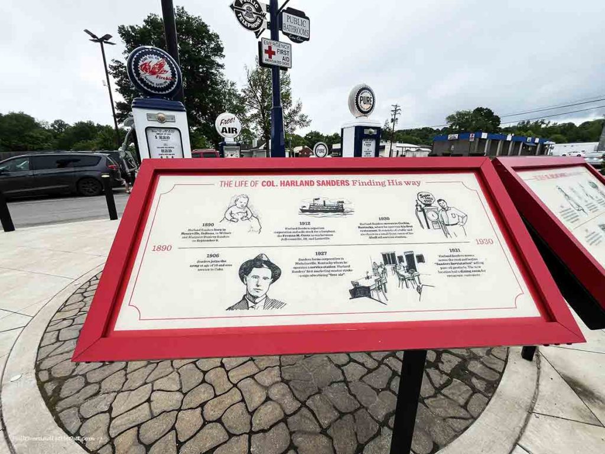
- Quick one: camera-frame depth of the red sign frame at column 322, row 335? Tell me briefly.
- I'd estimate 0.811 metres.
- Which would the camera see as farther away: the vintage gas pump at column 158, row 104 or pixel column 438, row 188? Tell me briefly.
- The vintage gas pump at column 158, row 104 is farther.
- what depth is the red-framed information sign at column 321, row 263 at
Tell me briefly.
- It's roughly 0.887 metres from the lens.
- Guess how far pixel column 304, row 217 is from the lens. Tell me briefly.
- The camera is 0.935 metres from pixel column 304, row 217.
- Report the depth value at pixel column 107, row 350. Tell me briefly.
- Estimated at 0.784 metres.
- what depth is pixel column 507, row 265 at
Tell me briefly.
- It's 0.889 metres away.
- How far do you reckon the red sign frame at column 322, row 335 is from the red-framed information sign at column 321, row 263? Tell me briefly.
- Close to 0.202 metres.
